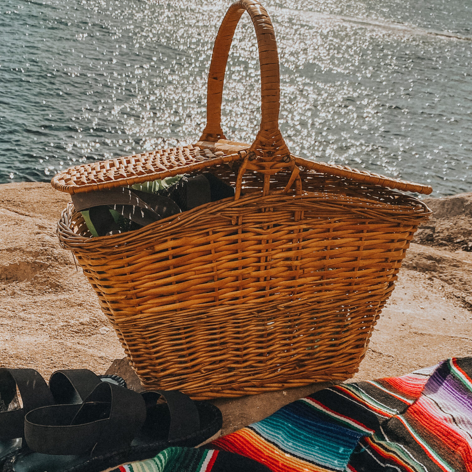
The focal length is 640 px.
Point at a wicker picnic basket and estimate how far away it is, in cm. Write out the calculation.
Pixel: (247, 254)
Edges: (99, 302), (430, 190)
Size in the image = sqrt((430 - 99)^2 + (302 - 190)^2) = 349 px
True size ≈ 38.3 cm
Depth = focal length * true size / size in the image = 640 * 38.3 / 349 = 70.2 cm
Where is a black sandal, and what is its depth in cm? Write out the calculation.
Pixel: (104, 438)
Edges: (3, 470), (212, 404)
Size in the image = sqrt((212 - 3)^2 + (470 - 404)^2) = 219 px
True size ≈ 21.8 cm
Depth = focal length * true size / size in the image = 640 * 21.8 / 219 = 63.7 cm
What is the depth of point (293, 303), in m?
0.72
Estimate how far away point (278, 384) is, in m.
0.79
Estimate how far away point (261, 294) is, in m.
0.70
